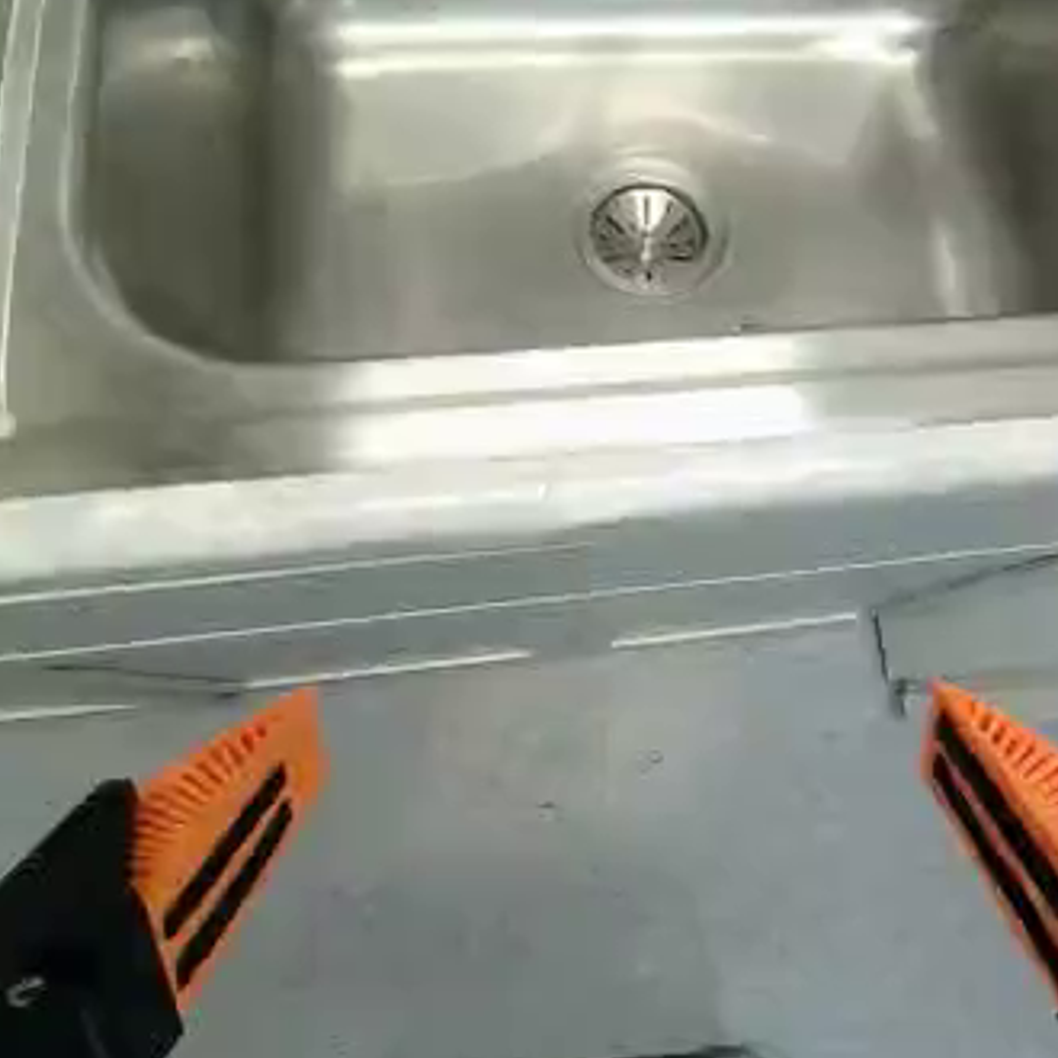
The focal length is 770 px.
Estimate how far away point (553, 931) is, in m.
1.02
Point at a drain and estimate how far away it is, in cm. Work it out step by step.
Pixel: (646, 242)
Endpoints: (613, 190), (682, 294)
Size in pixels = sqrt((682 - 613)^2 + (294 - 190)^2) = 125 px
True size ≈ 9.1 cm
Distance = focal length * true size / size in pixels = 770 * 9.1 / 125 = 56.1 cm
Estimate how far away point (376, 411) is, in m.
0.28
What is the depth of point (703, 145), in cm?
55.3
